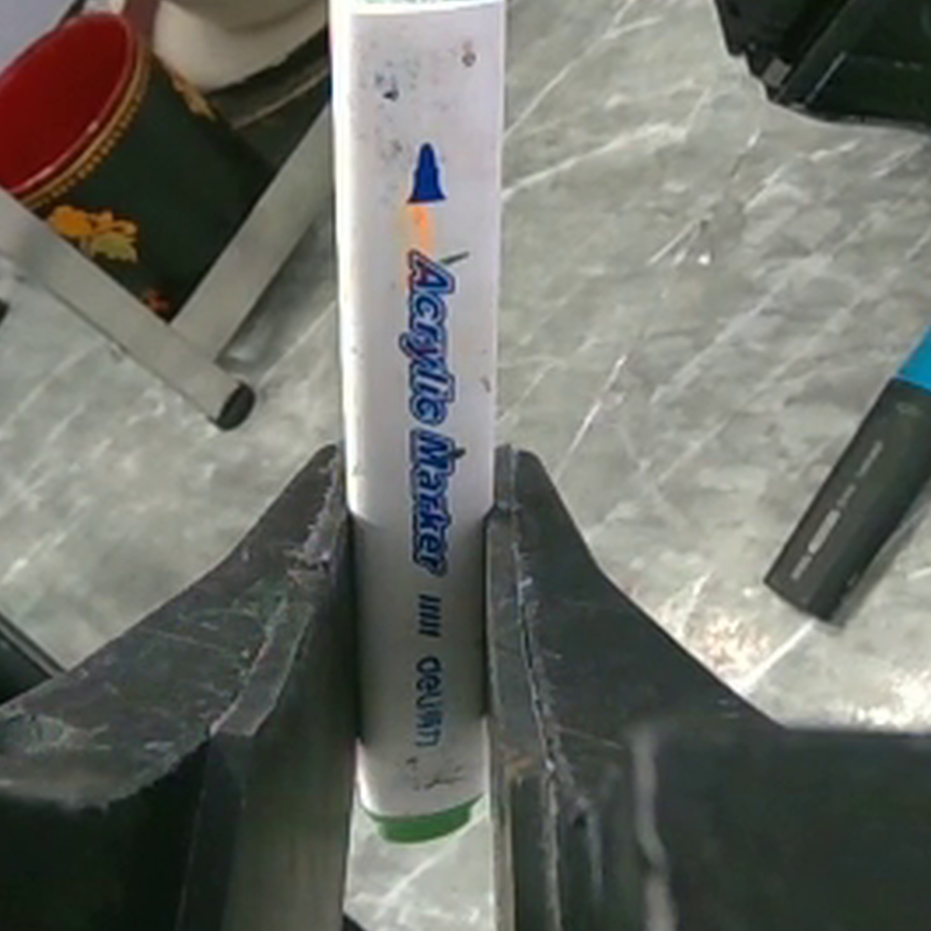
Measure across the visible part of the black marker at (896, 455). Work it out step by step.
Real size ~ 2.4 cm
Edges: (859, 431), (929, 477)
Size in pixels = sqrt((929 - 859)**2 + (477 - 431)**2) = 84 px
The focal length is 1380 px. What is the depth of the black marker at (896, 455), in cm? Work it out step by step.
Depth = focal length * real size / size in pixels = 1380 * 2.4 / 84 = 39.4 cm
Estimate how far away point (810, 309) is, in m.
0.465
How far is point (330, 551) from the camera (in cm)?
11.1
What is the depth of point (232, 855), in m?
0.067
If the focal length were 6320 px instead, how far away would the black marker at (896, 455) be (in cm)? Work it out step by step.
Depth = focal length * real size / size in pixels = 6320 * 2.4 / 84 = 180.6 cm
